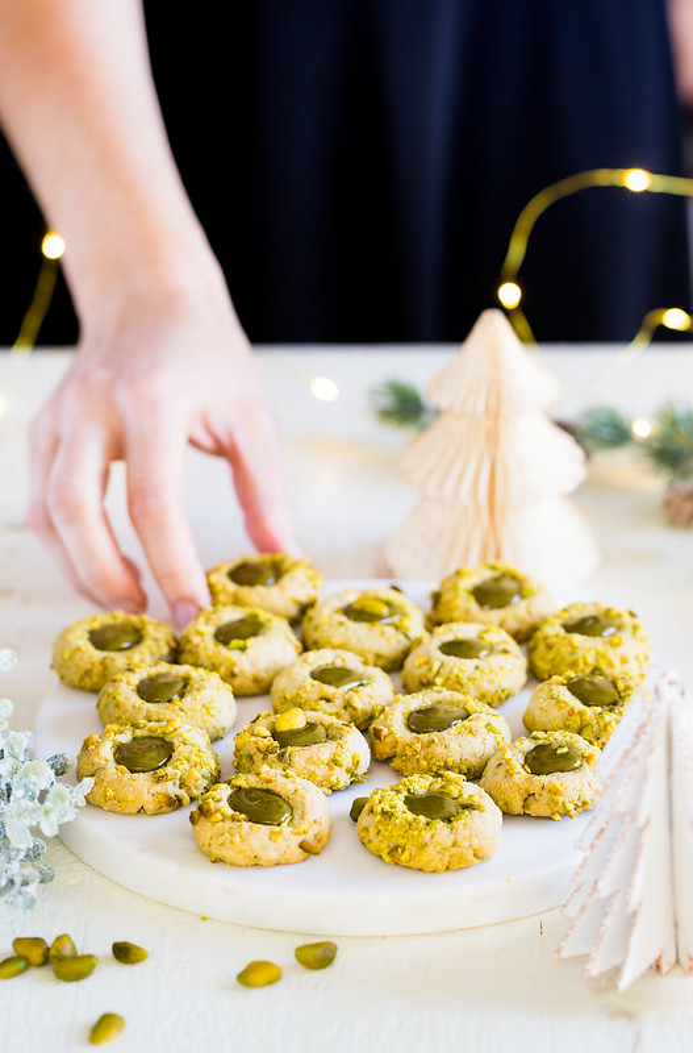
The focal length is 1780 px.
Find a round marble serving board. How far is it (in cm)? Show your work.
Pixel: (322, 877)
Opposite edges: (78, 814), (567, 893)
Apparent span = √((567 − 78)² + (893 − 814)²) = 495 px
Physical span ≈ 17.4 cm
Depth = focal length × physical span / apparent span = 1780 × 17.4 / 495 = 62.6 cm
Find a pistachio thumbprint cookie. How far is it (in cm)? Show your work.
Pixel: (430, 823)
Opposite edges: (357, 821), (500, 824)
Apparent span = √((500 − 357)² + (824 − 821)²) = 143 px
Physical span ≈ 5.0 cm
Depth = focal length × physical span / apparent span = 1780 × 5.0 / 143 = 62.2 cm
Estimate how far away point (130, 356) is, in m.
0.848
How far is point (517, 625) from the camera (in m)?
0.764
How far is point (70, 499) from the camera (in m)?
0.807
